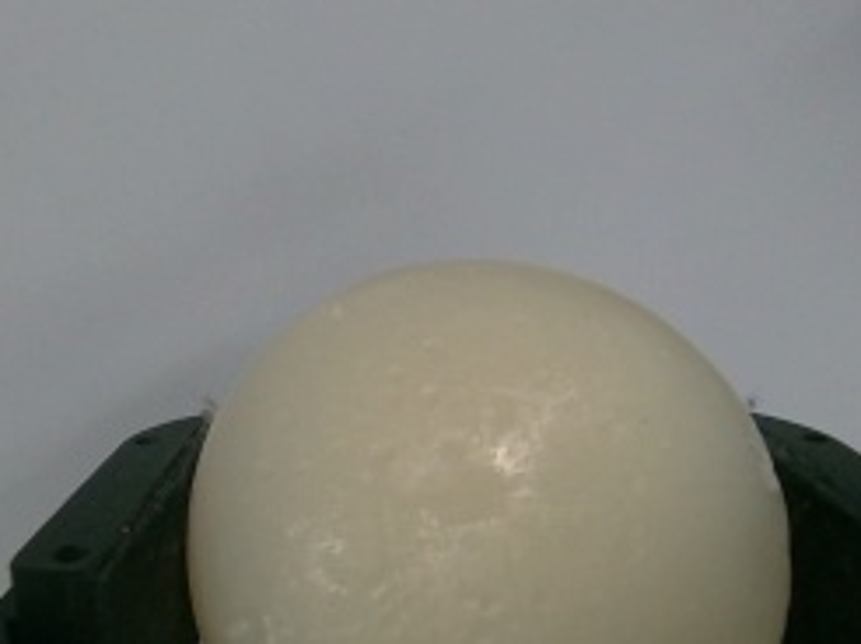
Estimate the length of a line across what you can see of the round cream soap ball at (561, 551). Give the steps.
Real size ≈ 6.1 cm
Edges: (190, 551), (785, 551)
Size in pixels = 785 - 190 = 595 px
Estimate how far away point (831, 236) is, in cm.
17.2
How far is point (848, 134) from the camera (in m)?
0.186
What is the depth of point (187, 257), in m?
0.167
